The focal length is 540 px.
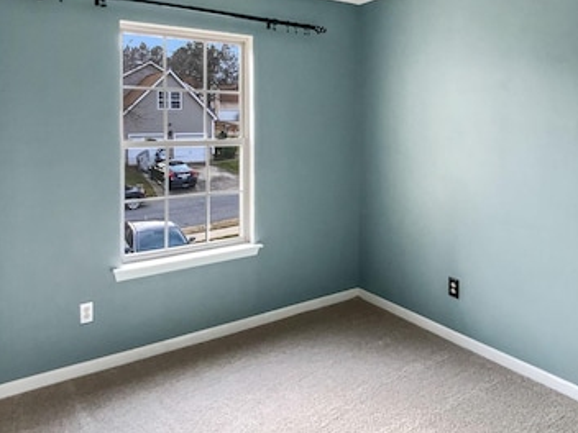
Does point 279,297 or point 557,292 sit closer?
point 557,292

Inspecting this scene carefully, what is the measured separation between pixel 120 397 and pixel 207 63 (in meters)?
2.11

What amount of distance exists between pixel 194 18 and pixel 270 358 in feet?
7.16

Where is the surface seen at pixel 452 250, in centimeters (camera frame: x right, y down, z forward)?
(109, 22, 354)

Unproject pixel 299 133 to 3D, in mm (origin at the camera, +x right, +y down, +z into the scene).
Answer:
(85, -612, 3966)

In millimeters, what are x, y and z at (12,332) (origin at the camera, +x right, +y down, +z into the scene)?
(-1480, 620, 2982)

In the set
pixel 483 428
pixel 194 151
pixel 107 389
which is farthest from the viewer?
pixel 194 151

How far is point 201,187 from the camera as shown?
3639mm

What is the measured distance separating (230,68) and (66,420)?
2346 mm

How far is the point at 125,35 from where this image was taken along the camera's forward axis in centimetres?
323

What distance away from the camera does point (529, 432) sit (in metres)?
2.52

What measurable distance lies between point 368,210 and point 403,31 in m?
1.37

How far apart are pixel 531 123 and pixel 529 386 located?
1.47 m

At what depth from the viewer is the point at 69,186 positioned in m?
3.08

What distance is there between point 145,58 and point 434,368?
8.42 ft

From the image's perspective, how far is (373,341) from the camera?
3.60 m

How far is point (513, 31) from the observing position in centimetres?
301

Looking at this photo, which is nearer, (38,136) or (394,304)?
(38,136)

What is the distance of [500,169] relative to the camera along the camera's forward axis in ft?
10.4

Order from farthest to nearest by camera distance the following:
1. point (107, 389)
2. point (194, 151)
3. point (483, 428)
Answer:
point (194, 151) → point (107, 389) → point (483, 428)

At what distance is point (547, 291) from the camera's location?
2950 mm

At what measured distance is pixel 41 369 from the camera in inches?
121
